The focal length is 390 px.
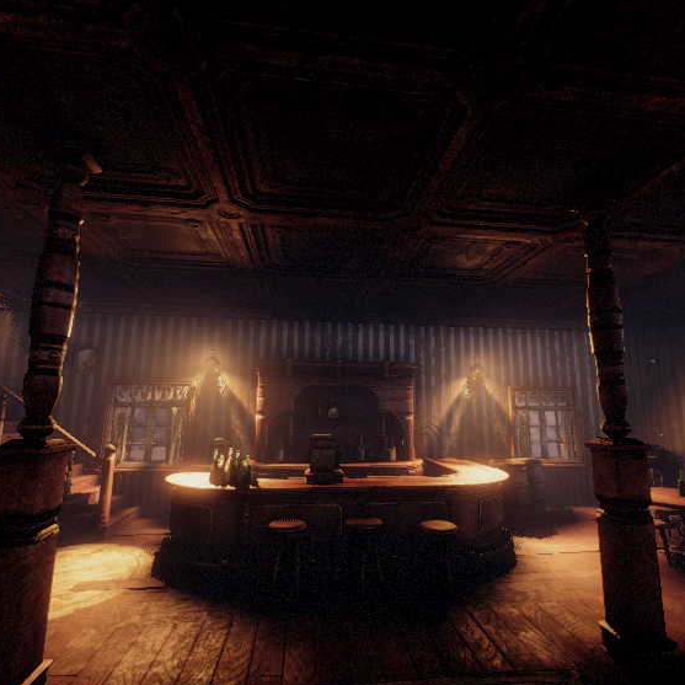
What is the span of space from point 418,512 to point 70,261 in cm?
453

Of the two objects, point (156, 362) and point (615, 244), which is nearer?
point (615, 244)

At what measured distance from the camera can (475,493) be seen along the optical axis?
5.17 metres

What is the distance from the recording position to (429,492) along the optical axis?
16.7 feet

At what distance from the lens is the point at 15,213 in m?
4.33

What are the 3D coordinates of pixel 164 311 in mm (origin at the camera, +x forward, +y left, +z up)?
(7879, 3482, 597)

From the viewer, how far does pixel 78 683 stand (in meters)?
2.83

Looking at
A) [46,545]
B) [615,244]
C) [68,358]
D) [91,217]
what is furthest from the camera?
[68,358]

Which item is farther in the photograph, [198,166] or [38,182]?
[38,182]

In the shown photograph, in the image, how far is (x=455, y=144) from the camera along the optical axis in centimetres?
304

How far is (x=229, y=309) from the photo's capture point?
26.2 feet

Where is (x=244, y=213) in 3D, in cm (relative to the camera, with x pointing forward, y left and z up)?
(420, 103, 135)

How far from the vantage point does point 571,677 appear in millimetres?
2747

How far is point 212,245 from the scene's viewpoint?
5.02 meters

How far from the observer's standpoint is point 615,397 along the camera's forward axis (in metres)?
3.22

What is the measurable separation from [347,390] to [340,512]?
329 centimetres

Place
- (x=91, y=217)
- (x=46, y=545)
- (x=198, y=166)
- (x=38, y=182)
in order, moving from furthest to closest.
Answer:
(x=91, y=217) → (x=38, y=182) → (x=198, y=166) → (x=46, y=545)

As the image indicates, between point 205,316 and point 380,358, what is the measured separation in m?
3.62

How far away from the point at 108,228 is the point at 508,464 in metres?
6.84

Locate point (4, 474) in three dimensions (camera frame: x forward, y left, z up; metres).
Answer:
(2.65, 2.20, -0.86)

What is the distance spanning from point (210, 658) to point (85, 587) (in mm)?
2145

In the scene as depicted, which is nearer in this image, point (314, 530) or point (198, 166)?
point (198, 166)

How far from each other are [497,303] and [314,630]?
6.01 meters
